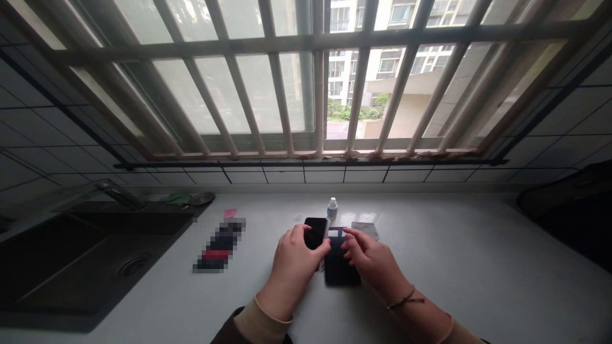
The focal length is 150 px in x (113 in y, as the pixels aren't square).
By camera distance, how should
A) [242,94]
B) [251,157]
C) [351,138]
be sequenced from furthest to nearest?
1. [251,157]
2. [351,138]
3. [242,94]

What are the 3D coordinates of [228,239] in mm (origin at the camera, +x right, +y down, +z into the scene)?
(-235, 254, 440)

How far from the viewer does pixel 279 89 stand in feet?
1.287

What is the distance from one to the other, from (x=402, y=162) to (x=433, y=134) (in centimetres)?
32.9

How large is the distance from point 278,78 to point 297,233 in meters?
0.489

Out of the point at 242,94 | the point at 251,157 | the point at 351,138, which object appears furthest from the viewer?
the point at 251,157

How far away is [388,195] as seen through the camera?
0.590 meters

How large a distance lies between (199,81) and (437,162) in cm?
77.0

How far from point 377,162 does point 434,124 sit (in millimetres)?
426

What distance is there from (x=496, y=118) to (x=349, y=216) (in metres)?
0.578

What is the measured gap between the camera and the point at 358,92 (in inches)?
15.34

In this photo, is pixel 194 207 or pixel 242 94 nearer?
pixel 242 94

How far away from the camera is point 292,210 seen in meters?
0.545

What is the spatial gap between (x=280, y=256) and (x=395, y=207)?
17.00 inches

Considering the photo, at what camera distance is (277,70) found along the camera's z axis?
366 mm

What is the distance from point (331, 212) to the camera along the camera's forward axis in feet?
1.601

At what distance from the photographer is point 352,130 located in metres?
0.466

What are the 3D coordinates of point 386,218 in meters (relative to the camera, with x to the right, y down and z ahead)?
(0.243, 0.197, 0.491)

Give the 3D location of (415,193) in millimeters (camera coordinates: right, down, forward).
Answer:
(419, 107, 610)

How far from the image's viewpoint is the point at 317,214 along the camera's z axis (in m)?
0.520

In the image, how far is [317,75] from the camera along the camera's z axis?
37.0 centimetres

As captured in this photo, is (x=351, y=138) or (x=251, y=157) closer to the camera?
(x=351, y=138)

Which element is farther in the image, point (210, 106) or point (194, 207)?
point (194, 207)
